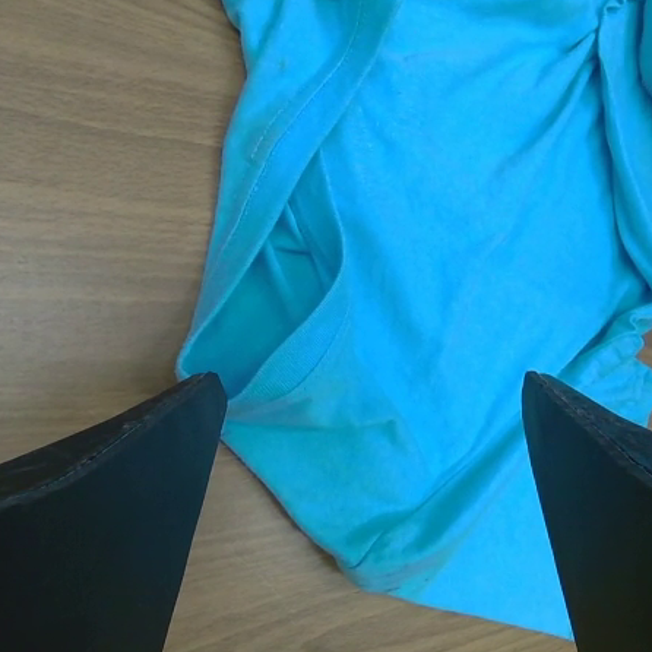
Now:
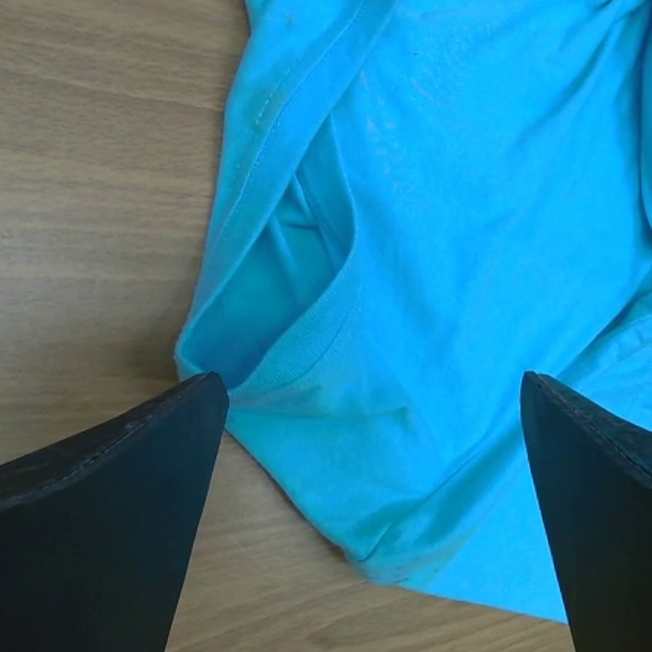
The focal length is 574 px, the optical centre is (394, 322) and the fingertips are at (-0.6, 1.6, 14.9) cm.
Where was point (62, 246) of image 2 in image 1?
[72, 270]
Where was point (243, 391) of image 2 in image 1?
[238, 403]
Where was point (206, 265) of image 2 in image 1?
[205, 286]
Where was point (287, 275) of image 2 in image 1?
[280, 296]
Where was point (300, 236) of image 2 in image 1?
[293, 260]
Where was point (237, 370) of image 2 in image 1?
[233, 385]
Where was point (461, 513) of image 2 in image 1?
[449, 523]
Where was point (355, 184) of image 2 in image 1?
[344, 212]
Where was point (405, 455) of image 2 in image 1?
[394, 467]
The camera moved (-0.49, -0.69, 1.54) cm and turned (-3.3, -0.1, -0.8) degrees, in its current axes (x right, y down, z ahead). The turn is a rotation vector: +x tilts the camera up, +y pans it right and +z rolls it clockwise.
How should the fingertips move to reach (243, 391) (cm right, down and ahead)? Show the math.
Match in image 1: (238, 403)
Lens distortion: small
Corrected for the turn = (238, 403) rotated by (3.3, 0.1, 0.8) degrees = (239, 367)
Parallax in y = 367 - 391 = -24 px
Pixels from centre = 367 - 322 = 45 px
Depth = (focal length * move down - pixels from centre * move ahead) / parallax = (574 * (-0.69) - 45 * 1.54) / (-24) = (-396.06 - 69.3) / (-24) = -465.36 / (-24) = 19.4 cm
Right of the camera = (x - centre x) * depth / focal length = (243 - 394) * 19.4 / 574 = -5.1 cm
Down from the camera = (y - centre y) * depth / focal length = (391 - 322) * 19.4 / 574 = 2.3 cm
From the fingertips = (right, down, depth) - fingertips = (-5.1, 2.3, 19.4) - (-0.6, 1.6, 14.9) = (-4.5, 0.7, 4.5) cm
Between the fingers? no
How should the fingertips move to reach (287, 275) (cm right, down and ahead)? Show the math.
Match in image 1: (280, 296)
Lens distortion: small
Corrected for the turn = (280, 296) rotated by (3.3, 0.1, 0.8) degrees = (281, 261)
Parallax in y = 261 - 275 = -14 px
Pixels from centre = 261 - 322 = -61 px
Depth = (focal length * move down - pixels from centre * move ahead) / parallax = (574 * (-0.69) - (-61) * 1.54) / (-14) = (-396.06 - (-93.94)) / (-14) = -302.12 / (-14) = 21.6 cm
Right of the camera = (x - centre x) * depth / focal length = (287 - 394) * 21.6 / 574 = -4.0 cm
Down from the camera = (y - centre y) * depth / focal length = (275 - 322) * 21.6 / 574 = -1.8 cm
From the fingertips = (right, down, depth) - fingertips = (-4.0, -1.8, 21.6) - (-0.6, 1.6, 14.9) = (-3.4, -3.4, 6.7) cm
Between the fingers? no
